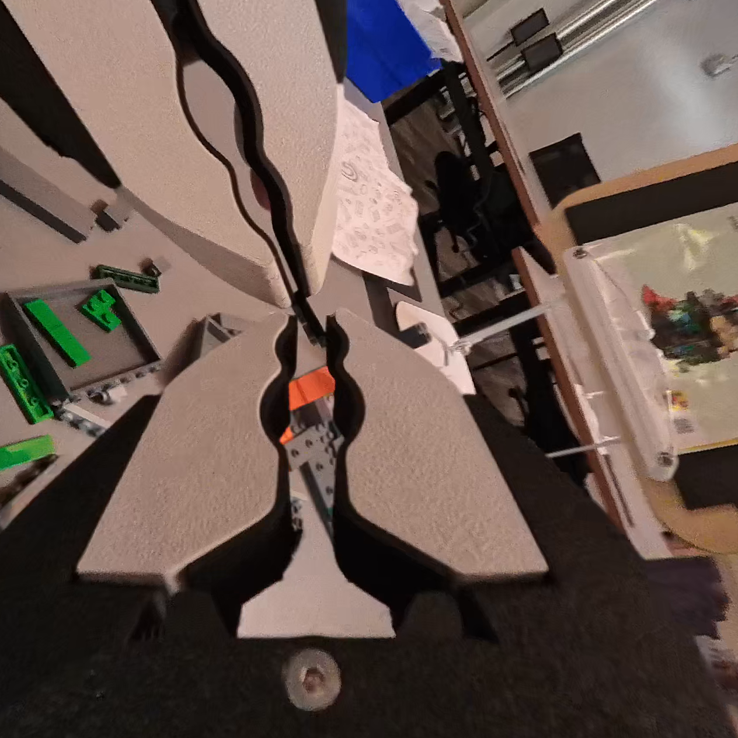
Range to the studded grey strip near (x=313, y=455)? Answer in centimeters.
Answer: 29.7 centimeters
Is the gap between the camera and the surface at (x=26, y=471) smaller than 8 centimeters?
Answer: No
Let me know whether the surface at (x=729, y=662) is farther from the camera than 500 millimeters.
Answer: No
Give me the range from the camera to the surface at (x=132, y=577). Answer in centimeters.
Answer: 6.1 centimeters
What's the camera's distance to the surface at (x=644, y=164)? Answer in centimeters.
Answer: 427.2 centimeters
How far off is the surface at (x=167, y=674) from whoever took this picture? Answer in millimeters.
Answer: 49 millimeters
